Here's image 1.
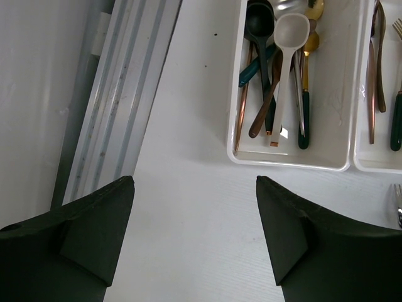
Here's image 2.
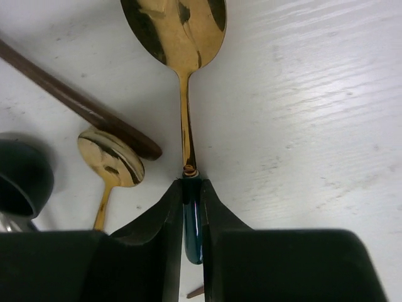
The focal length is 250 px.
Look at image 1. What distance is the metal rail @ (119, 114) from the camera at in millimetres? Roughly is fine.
379 mm
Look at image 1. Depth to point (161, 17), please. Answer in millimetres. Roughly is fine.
377 mm
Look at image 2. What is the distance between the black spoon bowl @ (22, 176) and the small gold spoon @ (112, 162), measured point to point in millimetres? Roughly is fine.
45 mm
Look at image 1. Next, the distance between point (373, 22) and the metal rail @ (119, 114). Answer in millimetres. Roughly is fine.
401 mm
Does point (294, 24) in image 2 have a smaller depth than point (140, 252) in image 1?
yes
